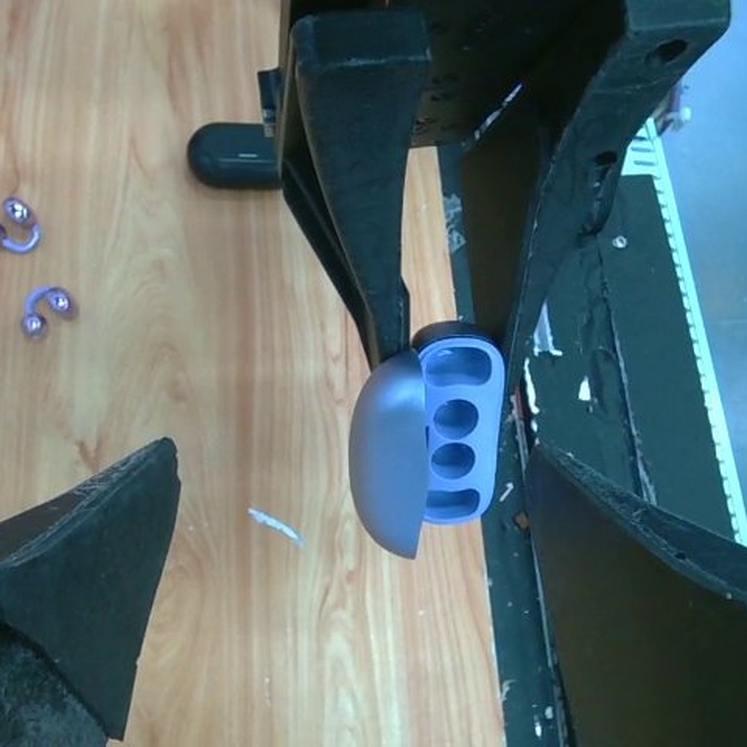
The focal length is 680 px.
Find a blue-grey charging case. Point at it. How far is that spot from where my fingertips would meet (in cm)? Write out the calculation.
Where the fingertips would meet: pixel (351, 459), depth ≈ 14.9 cm
Blue-grey charging case: pixel (430, 403), depth ≈ 18.9 cm
Forward = object depth - fingertip depth = 18.9 - 14.9 = 4.0 cm
Right of the fingertips ≈ 2.2 cm
Down from the fingertips ≈ -1.1 cm
Total distance = sqrt(forward^2 + right^2 + down^2) = sqrt(4.0^2 + 2.2^2 + (-1.1)^2) = 4.7 cm
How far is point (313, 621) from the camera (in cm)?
33.5
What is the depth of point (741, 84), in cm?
50.6
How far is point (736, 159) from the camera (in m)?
0.482
